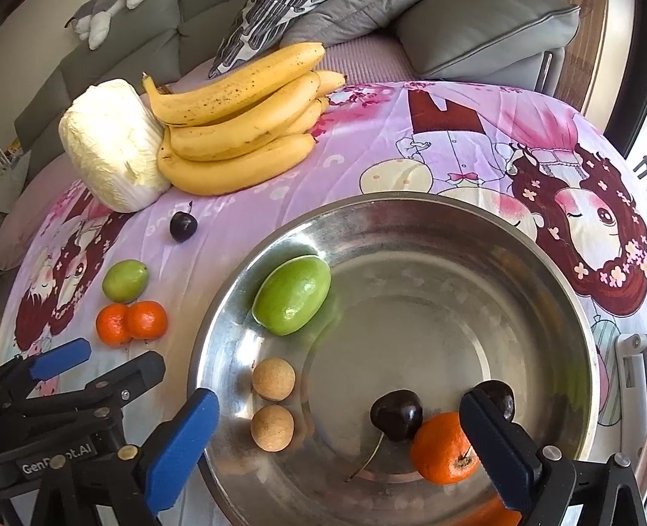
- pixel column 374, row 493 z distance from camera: 0.122 metres
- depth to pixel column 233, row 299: 0.179 metres
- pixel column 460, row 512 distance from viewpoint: 0.102 metres
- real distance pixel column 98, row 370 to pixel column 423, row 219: 0.311 metres
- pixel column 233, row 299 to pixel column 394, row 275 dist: 0.107 metres
